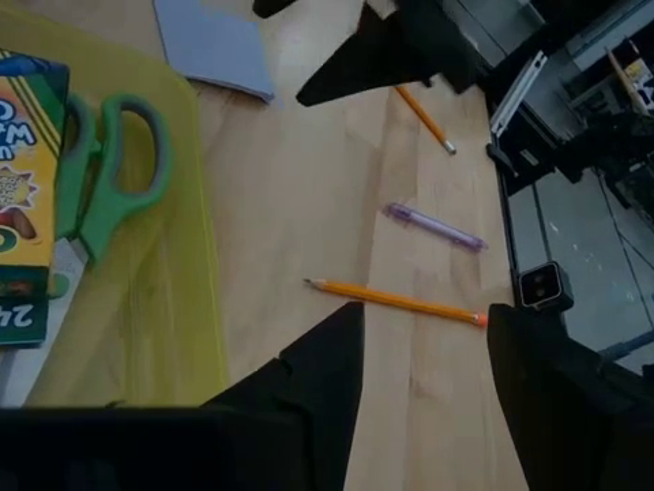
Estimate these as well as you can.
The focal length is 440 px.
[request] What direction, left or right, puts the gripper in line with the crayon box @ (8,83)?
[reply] left
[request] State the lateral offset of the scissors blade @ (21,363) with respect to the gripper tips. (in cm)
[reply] 15.6 to the left
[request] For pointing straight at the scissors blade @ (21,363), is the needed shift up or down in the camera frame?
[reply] down
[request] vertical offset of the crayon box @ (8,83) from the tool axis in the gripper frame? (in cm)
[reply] 5.8 up
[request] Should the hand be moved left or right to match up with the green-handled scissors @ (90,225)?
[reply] left
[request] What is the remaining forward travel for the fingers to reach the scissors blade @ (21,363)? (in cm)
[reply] 5.0
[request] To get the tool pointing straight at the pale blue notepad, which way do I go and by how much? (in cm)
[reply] 14.5 to the left, then 8.5 up
